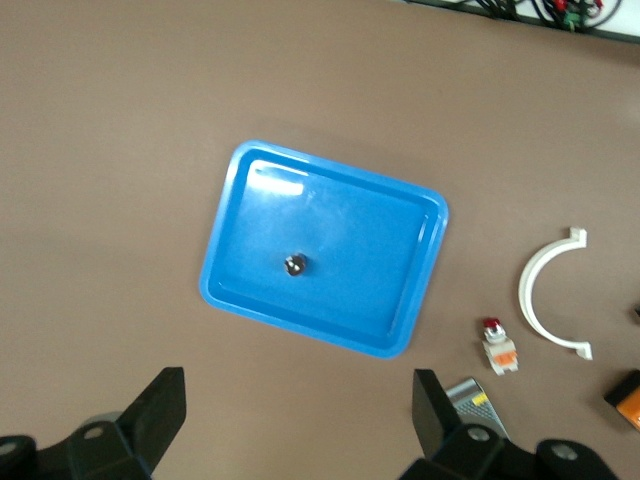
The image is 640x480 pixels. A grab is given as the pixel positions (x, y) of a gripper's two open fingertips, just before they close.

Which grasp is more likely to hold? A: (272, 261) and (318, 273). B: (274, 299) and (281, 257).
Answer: A

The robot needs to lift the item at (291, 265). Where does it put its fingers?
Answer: [[284, 252], [307, 274]]

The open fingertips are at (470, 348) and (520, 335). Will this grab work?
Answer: Yes

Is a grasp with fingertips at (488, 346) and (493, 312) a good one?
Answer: No

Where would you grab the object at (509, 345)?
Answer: [[477, 348], [514, 339]]

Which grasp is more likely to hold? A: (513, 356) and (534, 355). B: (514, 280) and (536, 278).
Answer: B

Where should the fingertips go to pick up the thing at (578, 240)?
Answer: [[511, 295], [532, 293]]

